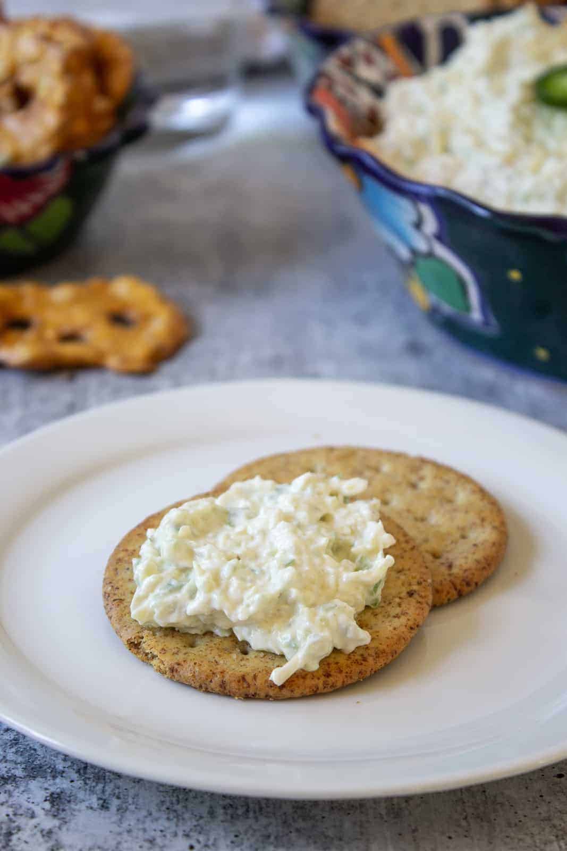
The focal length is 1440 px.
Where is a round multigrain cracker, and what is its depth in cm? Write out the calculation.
Position in the image: (256, 665)
Opposite edges: (118, 634), (424, 619)
Size in the image = sqrt((424 - 118)^2 + (634 - 619)^2) = 306 px
Real size ≈ 6.4 cm
Distance = focal length * real size / size in the image = 1440 * 6.4 / 306 = 30.1 cm
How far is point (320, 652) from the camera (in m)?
0.290
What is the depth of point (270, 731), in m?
0.283
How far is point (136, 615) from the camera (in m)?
0.302
